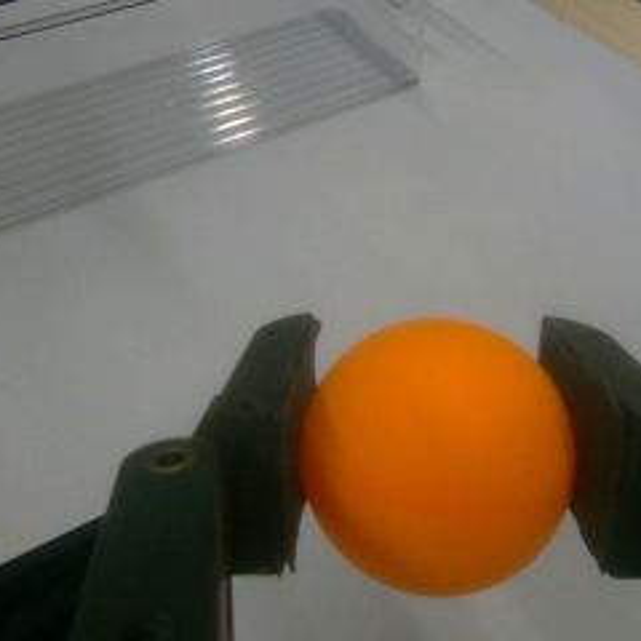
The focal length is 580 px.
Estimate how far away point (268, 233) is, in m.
0.235
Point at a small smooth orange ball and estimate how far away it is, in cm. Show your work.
Location: (439, 447)
Endpoints: (438, 321), (438, 594)
Size in pixels = 594 - 321 = 273 px
Physical size ≈ 3.7 cm
Depth = focal length × physical size / size in pixels = 580 × 3.7 / 273 = 7.9 cm
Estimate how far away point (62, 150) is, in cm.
26.5
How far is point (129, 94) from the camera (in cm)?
29.1
